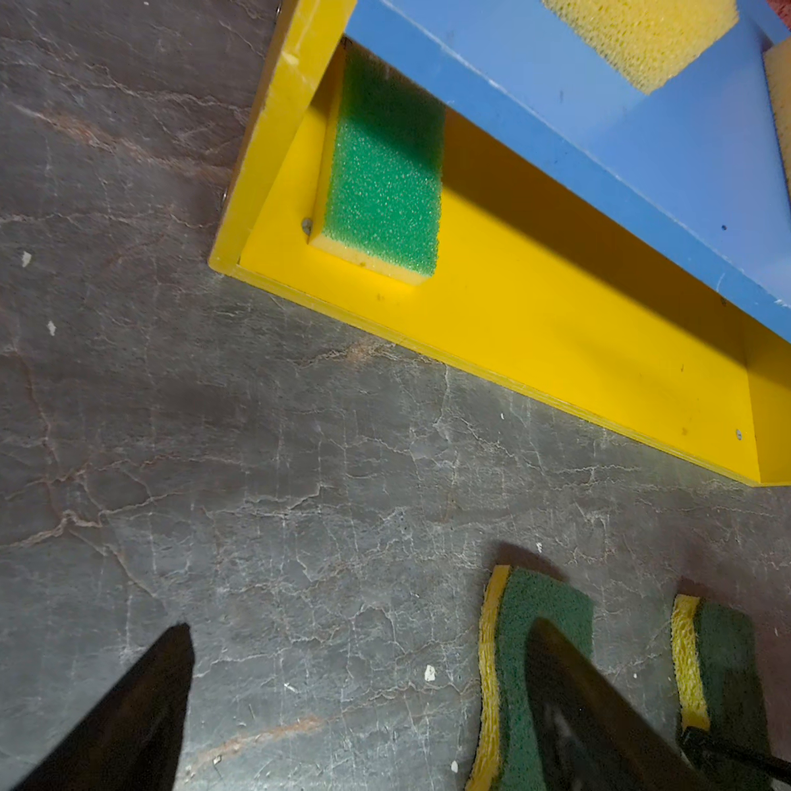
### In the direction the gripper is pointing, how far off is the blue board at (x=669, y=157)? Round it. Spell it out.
eleven centimetres

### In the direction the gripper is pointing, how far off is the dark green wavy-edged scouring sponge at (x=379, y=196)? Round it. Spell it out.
nineteen centimetres

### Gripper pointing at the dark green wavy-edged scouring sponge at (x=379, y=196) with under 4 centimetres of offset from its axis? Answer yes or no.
no

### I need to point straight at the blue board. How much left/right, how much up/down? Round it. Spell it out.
right: eleven centimetres, up: nine centimetres

